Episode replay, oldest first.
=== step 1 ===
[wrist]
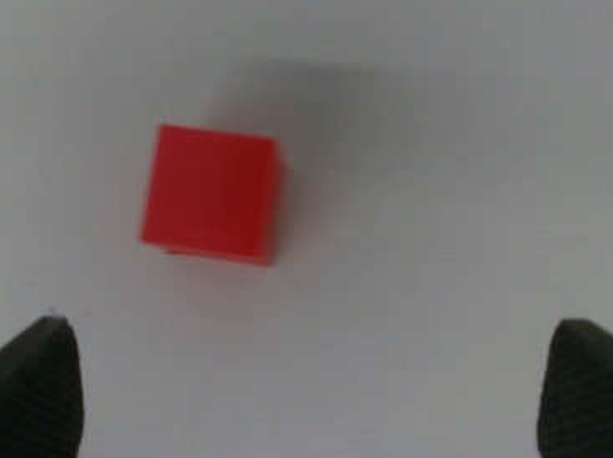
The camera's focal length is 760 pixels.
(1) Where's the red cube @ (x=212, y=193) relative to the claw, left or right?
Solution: left
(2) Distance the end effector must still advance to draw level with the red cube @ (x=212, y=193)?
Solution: About 0.163 metres.
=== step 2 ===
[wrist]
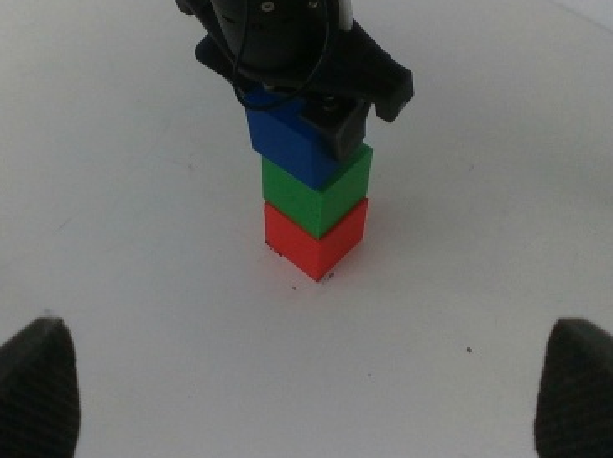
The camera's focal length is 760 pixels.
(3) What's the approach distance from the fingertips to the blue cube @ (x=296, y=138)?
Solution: Roughly 0.285 metres ahead of the tips.
